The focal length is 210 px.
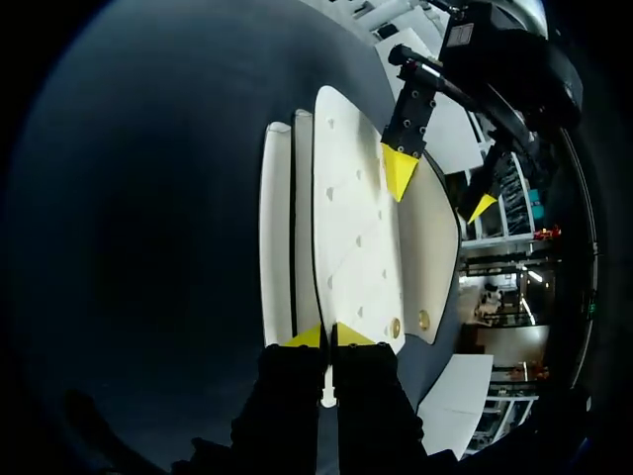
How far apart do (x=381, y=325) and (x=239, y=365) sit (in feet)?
0.359

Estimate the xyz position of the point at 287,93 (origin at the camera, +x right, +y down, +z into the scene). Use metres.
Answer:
(-0.040, -0.152, 0.166)

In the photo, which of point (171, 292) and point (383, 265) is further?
point (383, 265)

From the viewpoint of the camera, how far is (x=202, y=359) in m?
0.098

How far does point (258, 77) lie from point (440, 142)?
0.456 metres

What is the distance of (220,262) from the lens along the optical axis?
0.117 m

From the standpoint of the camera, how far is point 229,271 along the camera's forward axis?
0.121 metres

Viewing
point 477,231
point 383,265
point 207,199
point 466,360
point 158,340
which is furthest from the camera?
point 477,231

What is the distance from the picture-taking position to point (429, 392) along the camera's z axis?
0.349m

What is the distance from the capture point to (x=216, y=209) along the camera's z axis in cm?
11.8

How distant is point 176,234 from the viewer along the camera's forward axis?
9.9cm

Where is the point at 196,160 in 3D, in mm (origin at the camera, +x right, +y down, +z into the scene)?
(-85, -55, 108)

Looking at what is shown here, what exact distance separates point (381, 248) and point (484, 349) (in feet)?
14.348

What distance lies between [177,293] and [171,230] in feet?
0.120

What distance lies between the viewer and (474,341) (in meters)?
2.950

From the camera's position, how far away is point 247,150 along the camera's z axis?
0.136 m

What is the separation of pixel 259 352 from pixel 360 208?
0.124 metres

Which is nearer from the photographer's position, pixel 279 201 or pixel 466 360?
pixel 279 201

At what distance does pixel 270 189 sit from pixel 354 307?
10.0 centimetres

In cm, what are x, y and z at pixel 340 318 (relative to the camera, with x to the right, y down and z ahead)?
(0.8, 4.3, 11.9)

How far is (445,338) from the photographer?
1.466ft

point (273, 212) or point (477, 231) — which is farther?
point (477, 231)

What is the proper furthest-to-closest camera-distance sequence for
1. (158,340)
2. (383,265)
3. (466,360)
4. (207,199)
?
(466,360) → (383,265) → (207,199) → (158,340)
